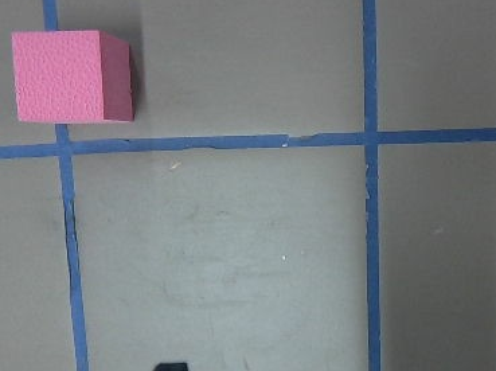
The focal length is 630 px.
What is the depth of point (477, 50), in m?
0.473
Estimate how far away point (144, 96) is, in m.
0.484
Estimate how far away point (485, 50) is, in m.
0.473
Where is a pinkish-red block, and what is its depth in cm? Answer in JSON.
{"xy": [73, 74], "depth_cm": 42.4}
